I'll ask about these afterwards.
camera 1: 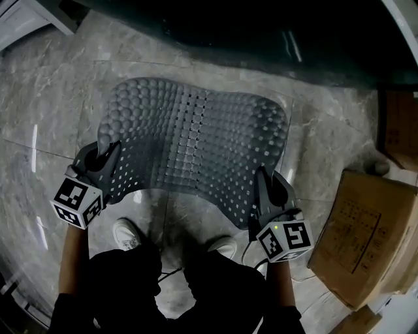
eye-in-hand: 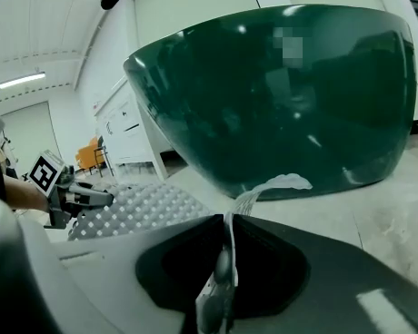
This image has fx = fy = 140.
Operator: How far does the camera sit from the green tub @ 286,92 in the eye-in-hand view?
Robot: 9.2 inches
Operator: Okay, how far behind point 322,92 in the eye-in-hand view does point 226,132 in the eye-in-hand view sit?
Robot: 5.9 inches
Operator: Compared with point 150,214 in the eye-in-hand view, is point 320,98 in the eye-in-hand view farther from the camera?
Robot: no
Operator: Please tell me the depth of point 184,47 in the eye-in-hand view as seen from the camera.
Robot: 10.3 inches
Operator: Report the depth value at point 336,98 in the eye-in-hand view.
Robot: 7.6 inches
